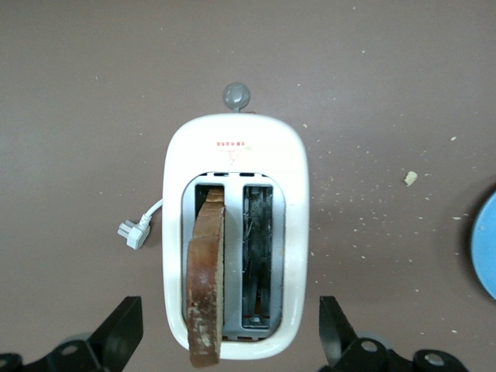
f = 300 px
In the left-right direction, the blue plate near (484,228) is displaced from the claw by 321 mm right.
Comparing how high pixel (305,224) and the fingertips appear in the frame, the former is higher.
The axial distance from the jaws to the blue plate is 232 mm.
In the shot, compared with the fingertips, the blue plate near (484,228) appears higher.
